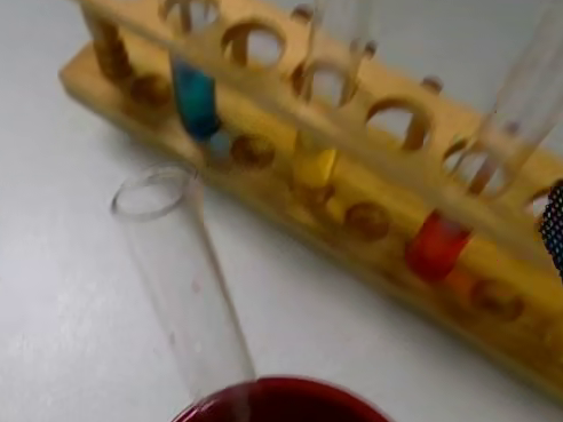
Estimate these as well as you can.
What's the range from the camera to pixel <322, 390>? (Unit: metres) 0.203 metres, roughly.
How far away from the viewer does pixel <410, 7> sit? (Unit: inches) It's about 15.7 inches away.
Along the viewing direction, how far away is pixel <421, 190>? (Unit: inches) 9.6 inches, roughly.
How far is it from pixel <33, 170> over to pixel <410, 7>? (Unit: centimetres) roughly 21.0 centimetres
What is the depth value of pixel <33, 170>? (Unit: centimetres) It's roughly 33.8 centimetres from the lens.
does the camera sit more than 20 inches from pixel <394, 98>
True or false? False
